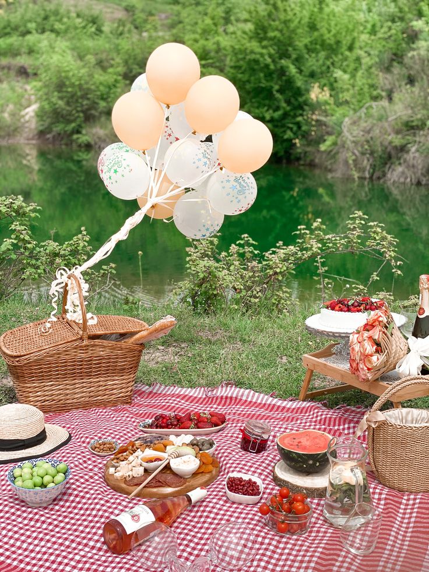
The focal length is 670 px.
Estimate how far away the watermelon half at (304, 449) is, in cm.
324.8
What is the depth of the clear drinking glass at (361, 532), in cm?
282.8
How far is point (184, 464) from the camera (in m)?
3.24
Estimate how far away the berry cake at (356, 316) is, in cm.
400.4
